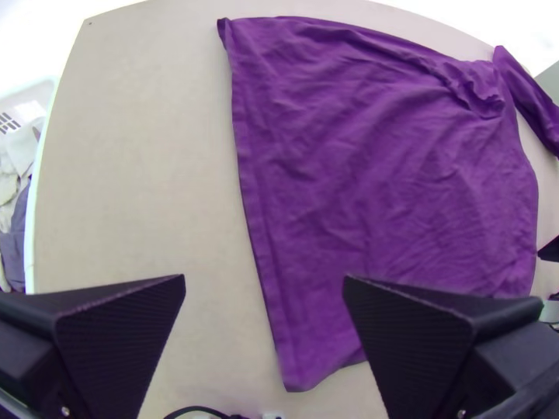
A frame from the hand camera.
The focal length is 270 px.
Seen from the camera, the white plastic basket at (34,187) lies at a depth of 26 centimeters.
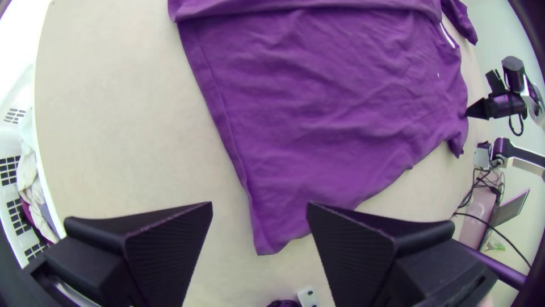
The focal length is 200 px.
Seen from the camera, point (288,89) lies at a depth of 19 centimeters.
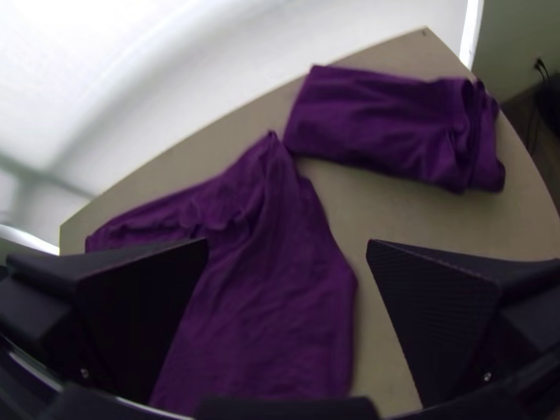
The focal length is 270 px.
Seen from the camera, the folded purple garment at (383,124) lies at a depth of 32 centimeters.
